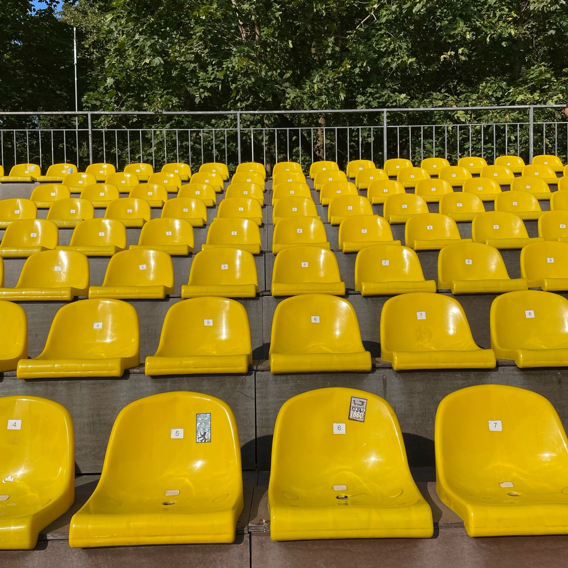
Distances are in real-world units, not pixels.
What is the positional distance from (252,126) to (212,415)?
1078cm

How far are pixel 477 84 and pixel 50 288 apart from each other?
1282 cm

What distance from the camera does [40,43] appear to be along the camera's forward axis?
54.7 ft

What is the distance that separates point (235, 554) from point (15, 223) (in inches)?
164

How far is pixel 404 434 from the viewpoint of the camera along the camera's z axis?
2.88m

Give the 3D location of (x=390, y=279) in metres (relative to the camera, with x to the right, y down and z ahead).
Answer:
(0.77, -0.03, 4.17)

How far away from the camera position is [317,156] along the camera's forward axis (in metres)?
14.1

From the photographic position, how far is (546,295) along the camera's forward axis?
340 centimetres

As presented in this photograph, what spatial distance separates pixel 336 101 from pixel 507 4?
14.8ft

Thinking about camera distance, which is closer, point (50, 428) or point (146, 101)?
point (50, 428)

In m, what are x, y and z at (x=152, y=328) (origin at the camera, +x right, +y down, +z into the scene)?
(-0.88, 0.30, 3.86)

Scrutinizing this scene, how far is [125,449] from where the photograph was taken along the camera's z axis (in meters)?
2.32

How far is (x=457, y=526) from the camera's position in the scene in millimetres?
2072

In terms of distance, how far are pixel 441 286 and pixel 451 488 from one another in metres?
2.12

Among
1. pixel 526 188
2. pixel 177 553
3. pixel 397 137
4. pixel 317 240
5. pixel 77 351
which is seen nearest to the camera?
pixel 177 553

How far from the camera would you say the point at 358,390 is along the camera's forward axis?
2.39 metres

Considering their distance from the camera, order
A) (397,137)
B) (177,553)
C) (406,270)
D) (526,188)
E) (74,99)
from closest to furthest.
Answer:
(177,553) → (406,270) → (526,188) → (397,137) → (74,99)

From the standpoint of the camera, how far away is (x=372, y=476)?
7.52 feet

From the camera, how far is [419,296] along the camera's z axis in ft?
10.9

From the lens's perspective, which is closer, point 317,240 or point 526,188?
point 317,240

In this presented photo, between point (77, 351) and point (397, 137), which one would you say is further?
point (397, 137)

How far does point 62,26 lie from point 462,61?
11.8m

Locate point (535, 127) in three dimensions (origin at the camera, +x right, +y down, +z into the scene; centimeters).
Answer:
(507, -315, 1160)
